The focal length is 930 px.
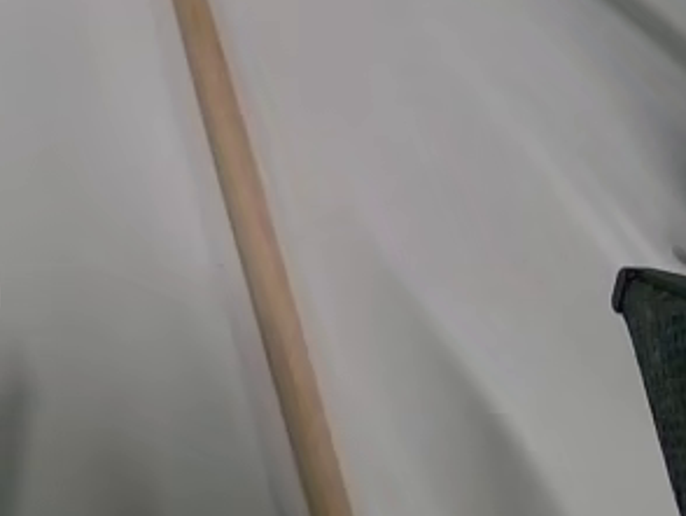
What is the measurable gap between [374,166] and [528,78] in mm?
68

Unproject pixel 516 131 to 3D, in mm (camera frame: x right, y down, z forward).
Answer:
(41, -30, 226)

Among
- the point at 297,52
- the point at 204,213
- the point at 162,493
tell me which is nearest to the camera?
the point at 162,493

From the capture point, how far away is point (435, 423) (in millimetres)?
152

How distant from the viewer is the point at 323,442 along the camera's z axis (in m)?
0.142

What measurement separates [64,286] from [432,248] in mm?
73

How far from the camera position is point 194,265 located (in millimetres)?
162

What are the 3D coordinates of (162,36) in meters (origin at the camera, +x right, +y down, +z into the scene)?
(-0.043, -0.052, 0.212)

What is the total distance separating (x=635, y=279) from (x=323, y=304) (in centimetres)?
7.0

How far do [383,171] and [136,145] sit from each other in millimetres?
53

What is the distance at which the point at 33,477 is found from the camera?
12.3 centimetres

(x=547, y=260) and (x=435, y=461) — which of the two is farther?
(x=547, y=260)

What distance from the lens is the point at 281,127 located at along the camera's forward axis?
7.87 inches

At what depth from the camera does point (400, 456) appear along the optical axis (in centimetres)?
14.6

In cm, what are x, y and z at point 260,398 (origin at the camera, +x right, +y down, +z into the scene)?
(-1.3, 2.2, 14.6)

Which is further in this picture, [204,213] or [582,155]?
[582,155]

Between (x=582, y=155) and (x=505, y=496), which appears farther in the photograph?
(x=582, y=155)

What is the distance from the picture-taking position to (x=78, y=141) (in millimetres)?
177

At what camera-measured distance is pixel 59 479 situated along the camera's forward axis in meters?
0.124

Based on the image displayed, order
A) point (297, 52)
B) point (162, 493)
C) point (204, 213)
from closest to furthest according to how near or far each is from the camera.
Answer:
1. point (162, 493)
2. point (204, 213)
3. point (297, 52)

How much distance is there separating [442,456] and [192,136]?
0.083 meters

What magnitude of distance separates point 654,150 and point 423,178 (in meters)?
0.069

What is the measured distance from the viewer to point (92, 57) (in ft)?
0.651
